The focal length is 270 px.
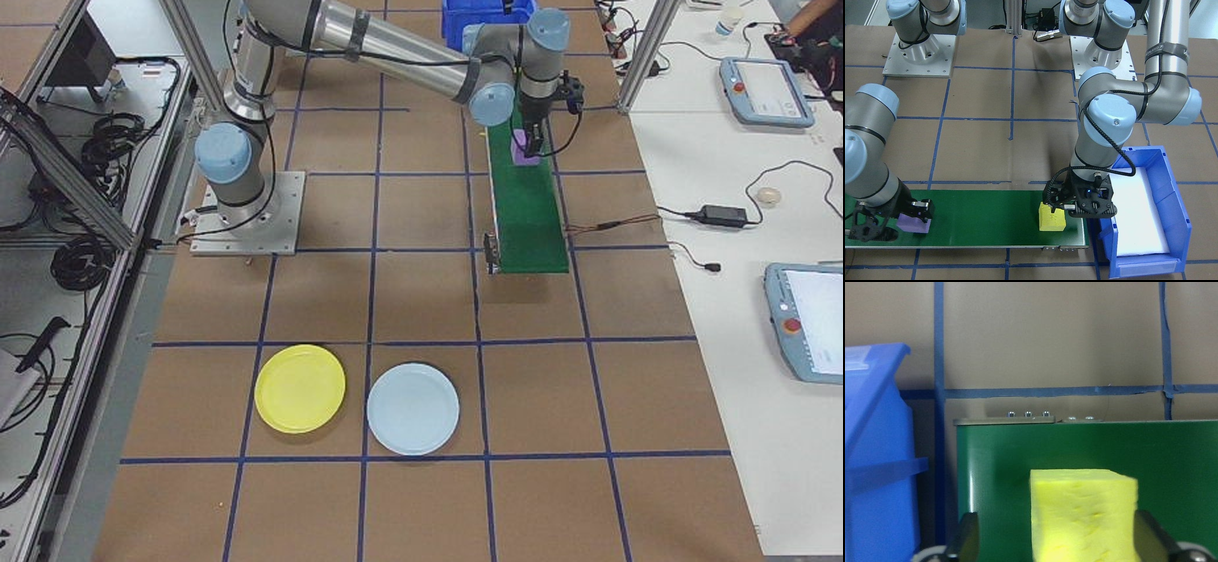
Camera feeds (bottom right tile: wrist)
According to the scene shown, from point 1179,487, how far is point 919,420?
0.273m

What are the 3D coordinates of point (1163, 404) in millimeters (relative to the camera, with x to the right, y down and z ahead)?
(150, -21, 313)

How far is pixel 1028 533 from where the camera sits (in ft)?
0.762

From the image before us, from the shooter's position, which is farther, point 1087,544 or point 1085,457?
point 1085,457

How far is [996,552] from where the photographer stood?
0.231 metres

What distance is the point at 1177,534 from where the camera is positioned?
0.236 metres

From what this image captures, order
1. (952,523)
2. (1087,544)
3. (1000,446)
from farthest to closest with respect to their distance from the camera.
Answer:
(952,523)
(1000,446)
(1087,544)

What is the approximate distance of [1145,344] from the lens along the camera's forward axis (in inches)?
12.46

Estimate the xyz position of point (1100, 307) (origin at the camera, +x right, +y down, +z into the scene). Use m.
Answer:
(0.079, -0.135, 0.318)

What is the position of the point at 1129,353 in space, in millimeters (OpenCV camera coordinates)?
(112, -80, 316)

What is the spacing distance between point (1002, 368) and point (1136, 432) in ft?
0.532

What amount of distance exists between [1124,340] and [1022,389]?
0.436 feet

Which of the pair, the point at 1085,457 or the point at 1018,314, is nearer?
the point at 1085,457

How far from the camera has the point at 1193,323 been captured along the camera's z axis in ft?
1.046

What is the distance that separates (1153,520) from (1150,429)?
128mm

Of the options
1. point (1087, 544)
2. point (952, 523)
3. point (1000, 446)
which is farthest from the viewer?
point (952, 523)

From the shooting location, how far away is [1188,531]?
0.237 meters

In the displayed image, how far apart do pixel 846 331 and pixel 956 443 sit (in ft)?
0.596

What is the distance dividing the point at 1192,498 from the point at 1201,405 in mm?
127

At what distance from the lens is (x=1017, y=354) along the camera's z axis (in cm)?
31.3

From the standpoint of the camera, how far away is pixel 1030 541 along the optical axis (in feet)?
0.760

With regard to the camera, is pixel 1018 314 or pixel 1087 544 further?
pixel 1018 314

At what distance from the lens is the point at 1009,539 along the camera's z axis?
232 millimetres
